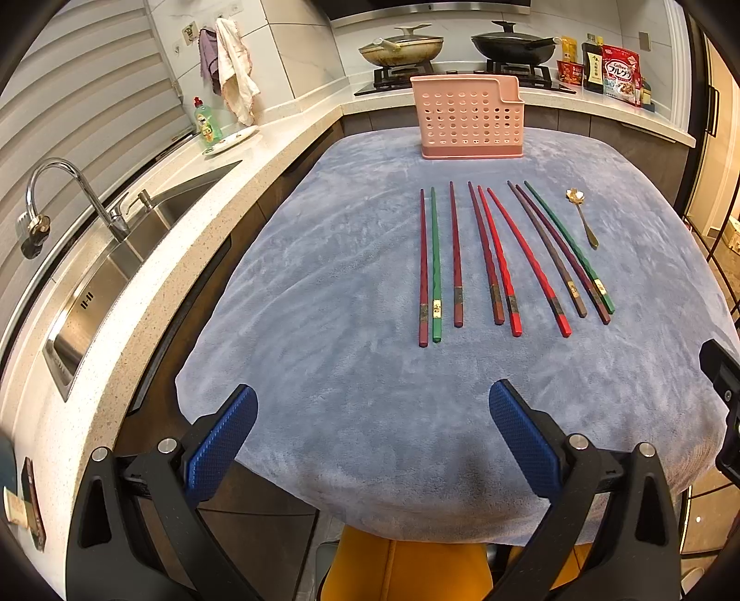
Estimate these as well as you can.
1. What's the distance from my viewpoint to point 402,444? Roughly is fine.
18 centimeters
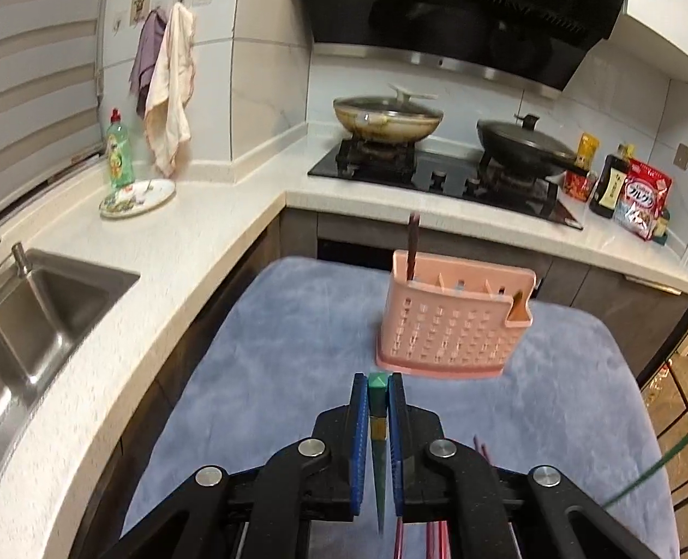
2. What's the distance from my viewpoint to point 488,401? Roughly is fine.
39 centimeters
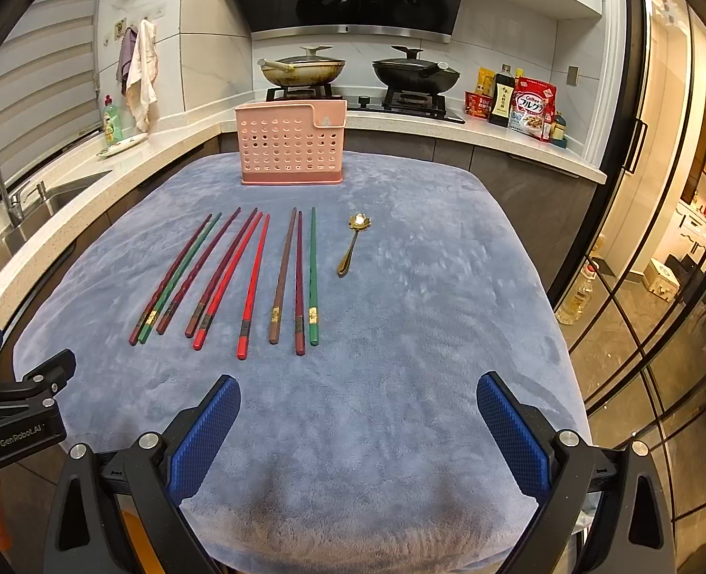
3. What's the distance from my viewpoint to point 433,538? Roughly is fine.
13 centimeters
